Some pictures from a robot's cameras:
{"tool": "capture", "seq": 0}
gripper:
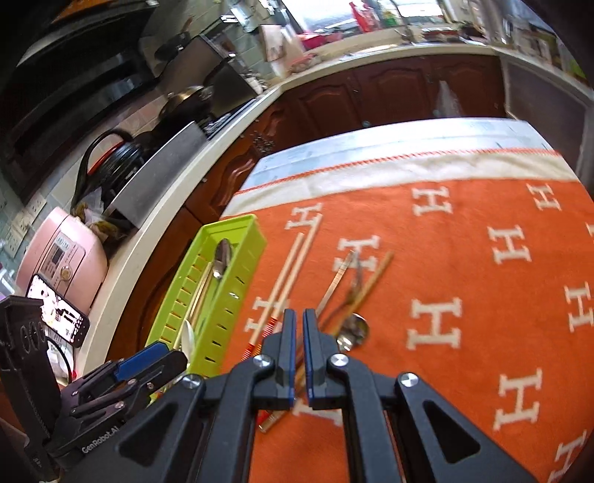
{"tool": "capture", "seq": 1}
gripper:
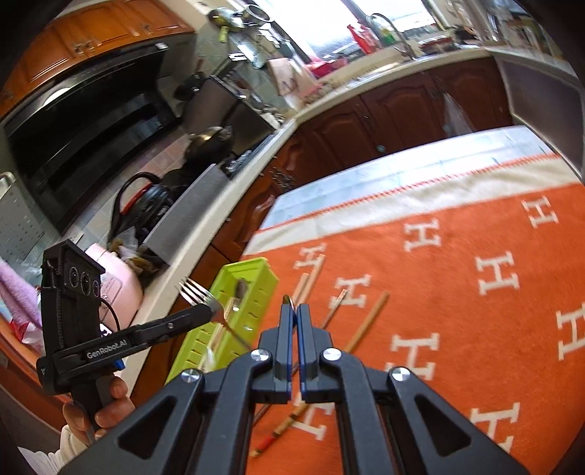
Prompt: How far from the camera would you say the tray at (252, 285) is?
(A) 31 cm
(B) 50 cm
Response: (A)

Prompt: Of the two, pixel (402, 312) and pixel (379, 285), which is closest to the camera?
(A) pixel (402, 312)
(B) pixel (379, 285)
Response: (A)

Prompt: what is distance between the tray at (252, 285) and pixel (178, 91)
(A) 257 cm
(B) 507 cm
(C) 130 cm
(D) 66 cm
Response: (C)

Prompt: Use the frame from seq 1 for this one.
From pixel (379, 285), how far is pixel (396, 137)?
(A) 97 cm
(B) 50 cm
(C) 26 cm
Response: (A)

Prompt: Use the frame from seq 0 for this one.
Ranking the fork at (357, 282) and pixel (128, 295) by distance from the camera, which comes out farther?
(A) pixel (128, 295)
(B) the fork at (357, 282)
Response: (A)

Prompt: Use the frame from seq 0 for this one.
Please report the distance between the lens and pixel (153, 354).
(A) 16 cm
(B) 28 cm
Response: (A)

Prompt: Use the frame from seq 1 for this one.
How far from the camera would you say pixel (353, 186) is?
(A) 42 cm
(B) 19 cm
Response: (A)

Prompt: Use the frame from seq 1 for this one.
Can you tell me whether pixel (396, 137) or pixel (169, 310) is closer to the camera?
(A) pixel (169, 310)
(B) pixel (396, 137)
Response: (A)

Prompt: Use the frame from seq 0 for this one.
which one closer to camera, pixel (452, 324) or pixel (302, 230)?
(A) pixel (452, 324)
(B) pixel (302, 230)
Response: (A)

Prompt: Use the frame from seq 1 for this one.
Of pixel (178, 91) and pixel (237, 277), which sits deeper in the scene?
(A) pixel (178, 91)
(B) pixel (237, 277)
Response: (A)

